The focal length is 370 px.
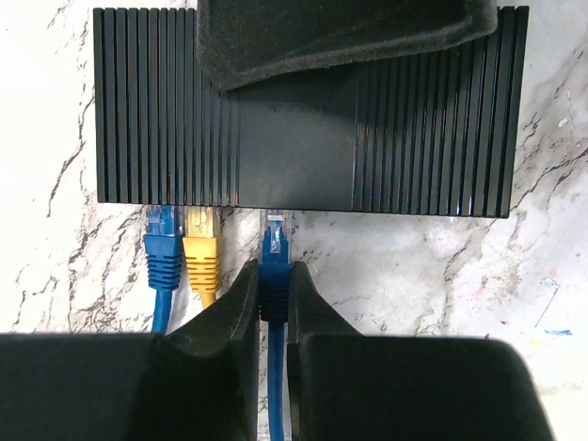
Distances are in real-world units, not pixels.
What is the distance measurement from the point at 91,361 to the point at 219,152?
0.324ft

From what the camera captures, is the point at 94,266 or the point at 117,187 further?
the point at 94,266

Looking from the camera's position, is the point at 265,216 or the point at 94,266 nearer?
the point at 265,216

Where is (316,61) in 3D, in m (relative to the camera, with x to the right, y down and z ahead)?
(0.005, -0.038, 0.089)

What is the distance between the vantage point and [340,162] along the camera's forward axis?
0.401ft

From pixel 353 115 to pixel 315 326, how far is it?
71mm

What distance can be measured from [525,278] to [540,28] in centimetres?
9.5

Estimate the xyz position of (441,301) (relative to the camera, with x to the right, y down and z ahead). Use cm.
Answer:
(6.0, 3.3, 14.9)

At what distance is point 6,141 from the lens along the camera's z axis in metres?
0.158

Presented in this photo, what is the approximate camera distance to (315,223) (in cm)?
15.1

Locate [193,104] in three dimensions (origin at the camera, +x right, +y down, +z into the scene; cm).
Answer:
(-3.3, -3.8, 12.2)

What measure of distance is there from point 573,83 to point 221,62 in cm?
13.0

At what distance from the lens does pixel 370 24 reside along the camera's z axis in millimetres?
77

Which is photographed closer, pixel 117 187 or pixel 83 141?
pixel 117 187

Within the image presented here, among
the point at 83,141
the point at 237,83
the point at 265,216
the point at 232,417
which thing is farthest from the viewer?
the point at 83,141

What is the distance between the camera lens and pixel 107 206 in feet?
0.516

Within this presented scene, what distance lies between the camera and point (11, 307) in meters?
0.166

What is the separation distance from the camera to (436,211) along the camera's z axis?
0.121 m

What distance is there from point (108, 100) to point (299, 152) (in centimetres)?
6.7

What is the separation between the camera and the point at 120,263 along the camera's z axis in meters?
0.160

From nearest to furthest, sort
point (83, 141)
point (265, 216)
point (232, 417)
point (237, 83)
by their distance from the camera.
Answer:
1. point (232, 417)
2. point (237, 83)
3. point (265, 216)
4. point (83, 141)

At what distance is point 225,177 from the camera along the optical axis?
0.125 m

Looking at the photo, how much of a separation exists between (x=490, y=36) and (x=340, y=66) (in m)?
0.048
